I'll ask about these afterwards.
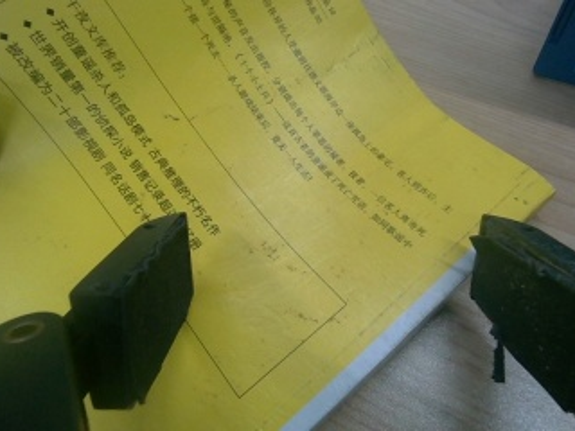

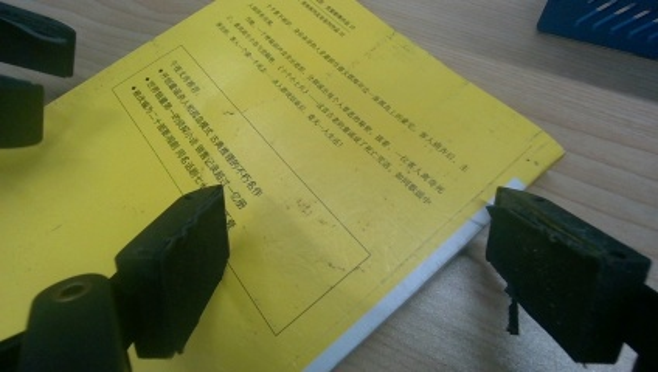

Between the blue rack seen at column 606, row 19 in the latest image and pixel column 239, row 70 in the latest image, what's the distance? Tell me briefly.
Best guess: 0.148 meters.
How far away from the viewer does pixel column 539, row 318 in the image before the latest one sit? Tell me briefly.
Depth: 0.067 meters.
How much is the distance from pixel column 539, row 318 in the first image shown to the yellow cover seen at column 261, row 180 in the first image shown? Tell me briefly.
Looks like 0.072 meters.
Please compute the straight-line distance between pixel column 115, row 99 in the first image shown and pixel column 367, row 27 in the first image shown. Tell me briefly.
Around 0.093 meters, point to point.
